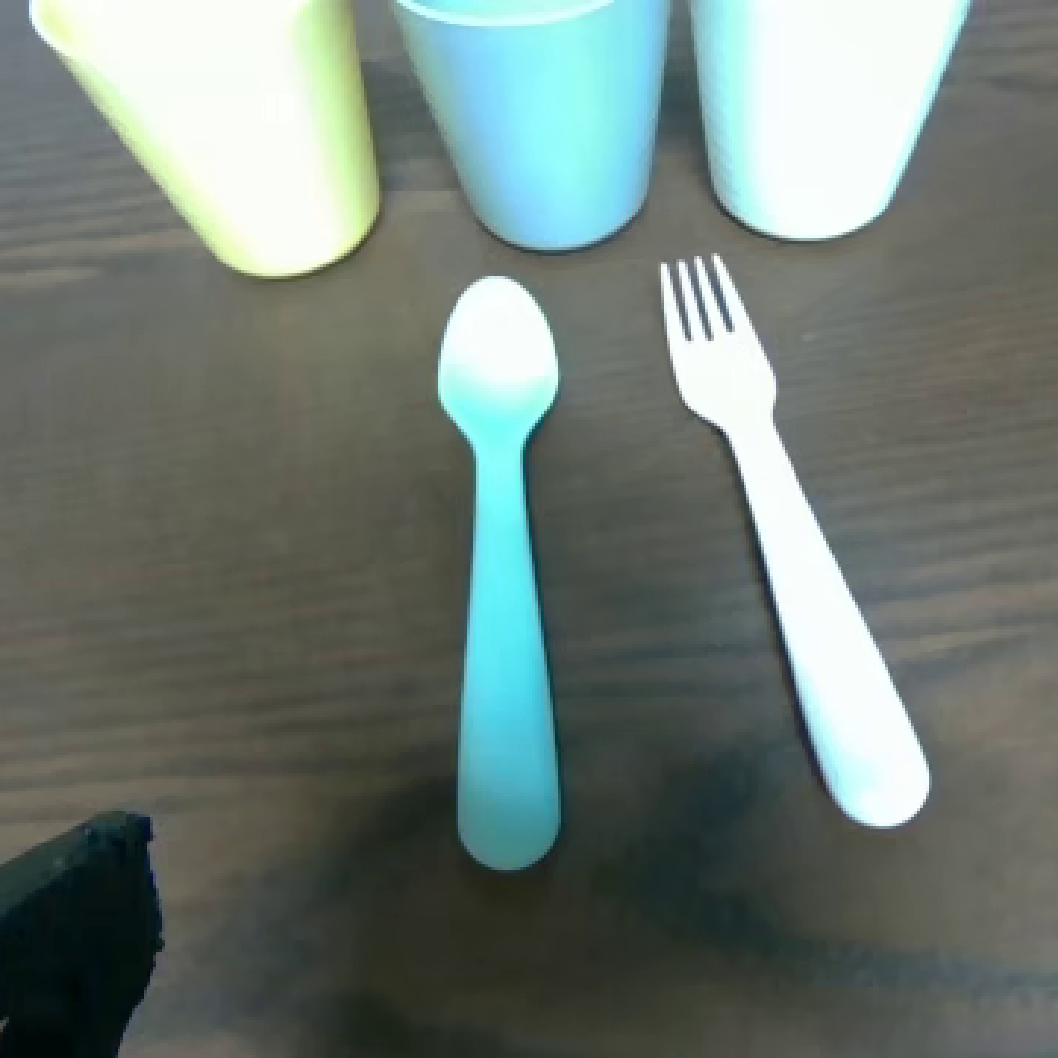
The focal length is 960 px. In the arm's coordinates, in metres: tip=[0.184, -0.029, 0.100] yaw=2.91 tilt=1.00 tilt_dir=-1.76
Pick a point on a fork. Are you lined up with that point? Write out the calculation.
Fork: pixel (868, 750)
Going straight down, the gripper lands at: (628, 985)
Error right in the picture ≈ 0.053 m
Error up in the picture ≈ 0.045 m
Picture right, in the arm's axes = (cos(yaw), sin(yaw)) = (cos(2.91), sin(2.91)) = (-0.973, 0.230)
Picture up, in the arm's axes = (-sin(yaw), cos(yaw)) = (-0.230, -0.973)
Move = error right × picture right + error up × picture up = 0.053 × (-0.973, 0.230) + 0.045 × (-0.230, -0.973) = (-0.062, -0.032) m
Target = tip + move = (0.184, -0.029) + (-0.062, -0.032) = (0.122, -0.061) m
Distance to move = √((-0.062)² + (-0.032)²) = 0.070 m
Lined up (within 0.02 m)? 0.070 ≥ 0.02, so no
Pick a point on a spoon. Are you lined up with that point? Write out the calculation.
Spoon: pixel (495, 342)
Going straight down, the gripper lands at: (628, 985)
Error right in the picture ≈ -0.035 m
Error up in the picture ≈ 0.161 m
Picture right, in the arm's axes = (cos(yaw), sin(yaw)) = (cos(2.91), sin(2.91)) = (-0.973, 0.230)
Picture up, in the arm's axes = (-sin(yaw), cos(yaw)) = (-0.230, -0.973)
Move = error right × picture right + error up × picture up = -0.035 × (-0.973, 0.230) + 0.161 × (-0.230, -0.973) = (-0.003, -0.165) m
Target = tip + move = (0.184, -0.029) + (-0.003, -0.165) = (0.181, -0.194) m
Distance to move = √((-0.003)² + (-0.165)²) = 0.165 m
Lined up (within 0.02 m)? 0.165 ≥ 0.02, so no
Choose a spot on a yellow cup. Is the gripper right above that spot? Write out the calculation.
Yellow cup: pixel (221, 77)
Going straight down, the gripper lands at: (628, 985)
Error right in the picture ≈ -0.093 m
Error up in the picture ≈ 0.189 m
Picture right, in the arm's axes = (cos(yaw), sin(yaw)) = (cos(2.91), sin(2.91)) = (-0.973, 0.230)
Picture up, in the arm's axes = (-sin(yaw), cos(yaw)) = (-0.230, -0.973)
Move = error right × picture right + error up × picture up = -0.093 × (-0.973, 0.230) + 0.189 × (-0.230, -0.973) = (0.047, -0.205) m
Target = tip + move = (0.184, -0.029) + (0.047, -0.205) = (0.231, -0.234) m
Distance to move = √(0.047² + (-0.205)²) = 0.210 m
Lined up (within 0.02 m)? 0.210 ≥ 0.02, so no
